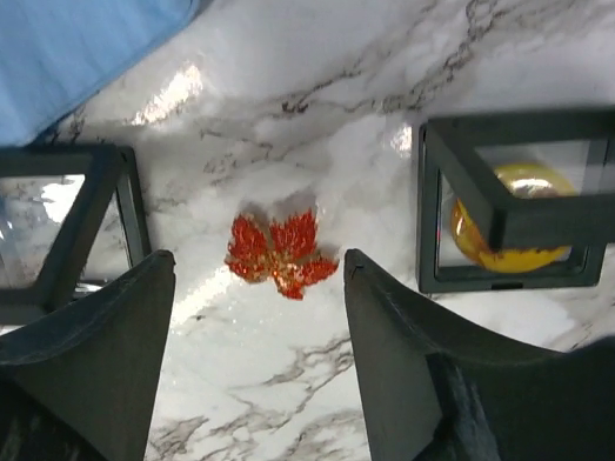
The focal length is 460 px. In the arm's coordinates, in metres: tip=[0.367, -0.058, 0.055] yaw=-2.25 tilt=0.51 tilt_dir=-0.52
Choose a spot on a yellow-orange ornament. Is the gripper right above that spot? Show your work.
Yellow-orange ornament: pixel (527, 180)
Going straight down, the gripper lands at: (269, 210)
Error right in the picture ≈ 0.092 m
Error up in the picture ≈ 0.019 m
Picture right, in the arm's axes = (cos(yaw), sin(yaw)) = (cos(-2.25), sin(-2.25)) = (-0.628, -0.778)
Picture up, in the arm's axes = (-sin(yaw), cos(yaw)) = (0.778, -0.628)
Move = error right × picture right + error up × picture up = 0.092 × (-0.628, -0.778) + 0.019 × (0.778, -0.628) = (-0.043, -0.084) m
Goal = tip + move = (0.367, -0.058) + (-0.043, -0.084) = (0.324, -0.142) m
Length of the move = √((-0.043)² + (-0.084)²) = 0.094 m
Lined up (within 0.02 m)? 0.094 ≥ 0.02, so no
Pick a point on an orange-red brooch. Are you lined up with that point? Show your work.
Orange-red brooch: pixel (279, 251)
Going straight down, the gripper lands at: (269, 210)
Error right in the picture ≈ 0.004 m
Error up in the picture ≈ -0.017 m
Picture right, in the arm's axes = (cos(yaw), sin(yaw)) = (cos(-2.25), sin(-2.25)) = (-0.628, -0.778)
Picture up, in the arm's axes = (-sin(yaw), cos(yaw)) = (0.778, -0.628)
Move = error right × picture right + error up × picture up = 0.004 × (-0.628, -0.778) + (-0.017) × (0.778, -0.628) = (-0.016, 0.008) m
Goal = tip + move = (0.367, -0.058) + (-0.016, 0.008) = (0.351, -0.050) m
Length of the move = √((-0.016)² + 0.008²) = 0.018 m
Lined up (within 0.02 m)? 0.018 < 0.02, so yes
